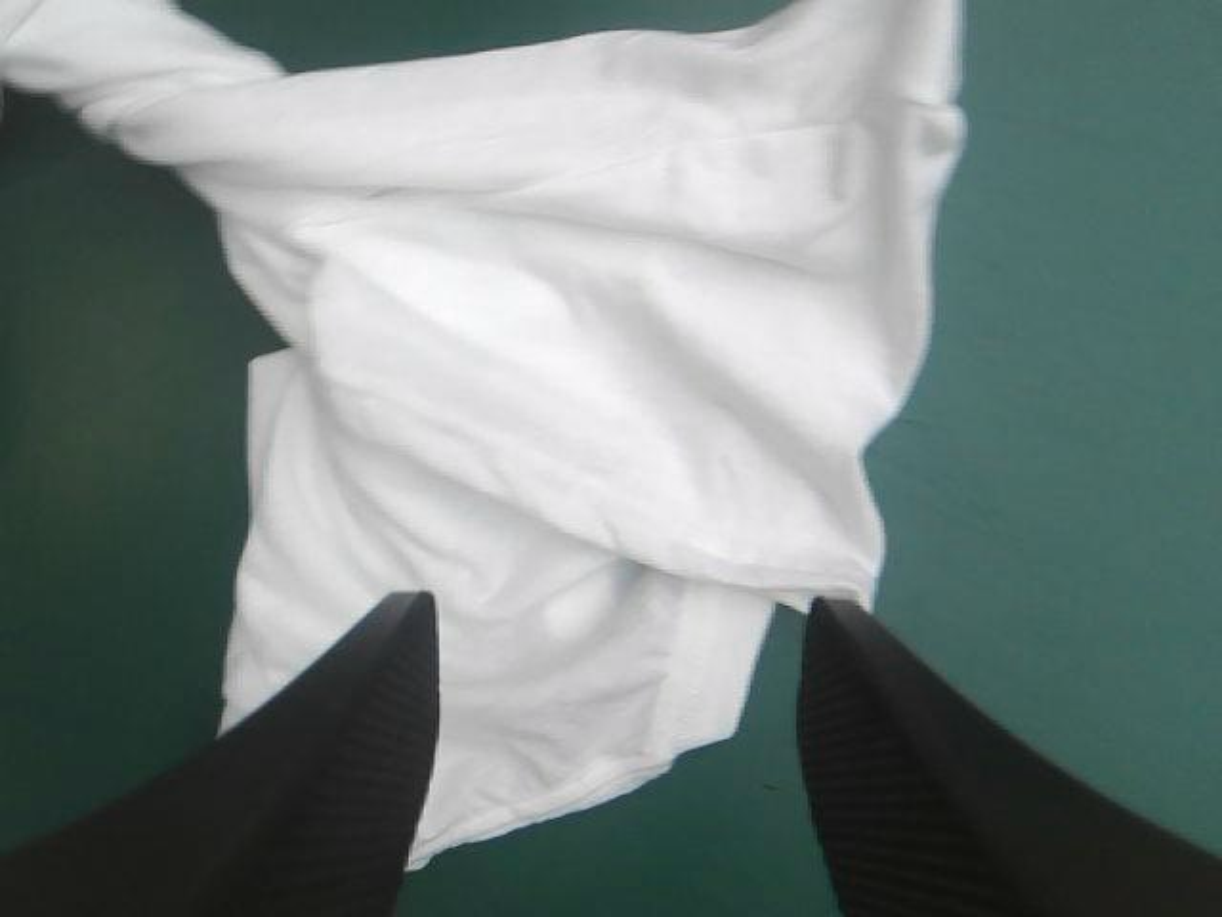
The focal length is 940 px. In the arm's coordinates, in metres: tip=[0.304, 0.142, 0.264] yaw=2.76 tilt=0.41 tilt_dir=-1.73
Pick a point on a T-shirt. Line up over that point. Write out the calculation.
T-shirt: pixel (573, 342)
Spot straight below the gripper: (664, 541)
Gap right in the image ≈ -0.029 m
Gap up in the image ≈ 0.062 m
Image right, in the arm's axes = (cos(yaw), sin(yaw)) = (cos(2.76), sin(2.76)) = (-0.928, 0.372)
Image up, in the arm's axes = (-sin(yaw), cos(yaw)) = (-0.372, -0.928)
Move = gap right × image right + gap up × image up = -0.029 × (-0.928, 0.372) + 0.062 × (-0.372, -0.928) = (0.004, -0.068) m
New position = tip + move = (0.304, 0.142) + (0.004, -0.068) = (0.308, 0.074) m
Distance to move = √(0.004² + (-0.068)²) = 0.068 m
Lined up before moving (within 0.02 m)? 0.068 ≥ 0.02, so no
